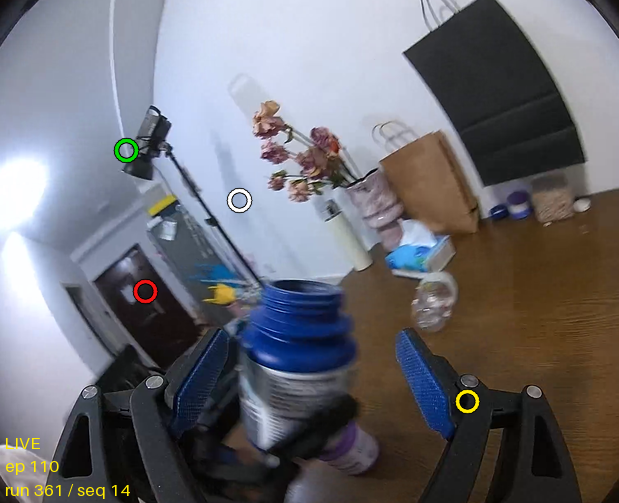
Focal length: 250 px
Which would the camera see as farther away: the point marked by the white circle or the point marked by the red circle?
The point marked by the red circle, by depth.
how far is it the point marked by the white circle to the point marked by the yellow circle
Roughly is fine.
Just about 5 ft.
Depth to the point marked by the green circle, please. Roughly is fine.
It's 7 ft away.
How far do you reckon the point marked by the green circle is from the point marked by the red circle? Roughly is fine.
I get 8 ft.
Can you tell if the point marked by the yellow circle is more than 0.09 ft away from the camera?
Yes.
